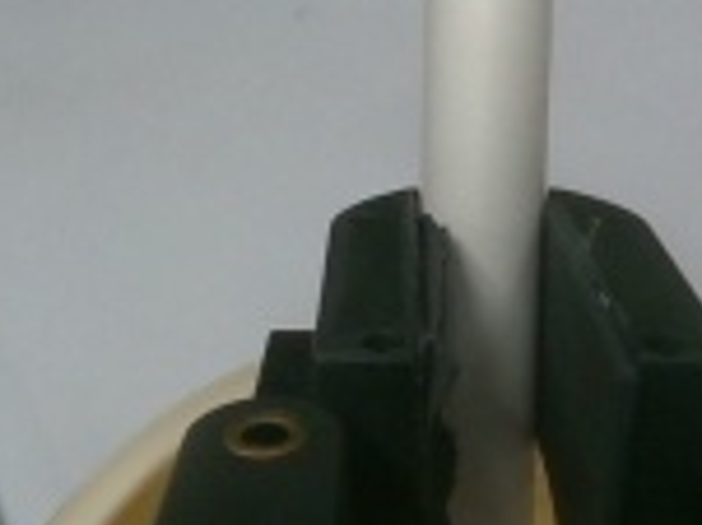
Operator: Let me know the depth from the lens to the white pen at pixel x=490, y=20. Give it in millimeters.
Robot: 90 millimeters
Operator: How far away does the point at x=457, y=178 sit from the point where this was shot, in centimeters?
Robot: 9.3 centimeters
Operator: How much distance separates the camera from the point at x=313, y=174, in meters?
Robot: 0.290 meters
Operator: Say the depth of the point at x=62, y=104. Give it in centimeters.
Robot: 33.2 centimeters
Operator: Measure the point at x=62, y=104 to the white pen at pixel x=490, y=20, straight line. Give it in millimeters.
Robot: 266 millimeters
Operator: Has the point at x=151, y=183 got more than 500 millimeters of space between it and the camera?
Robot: No
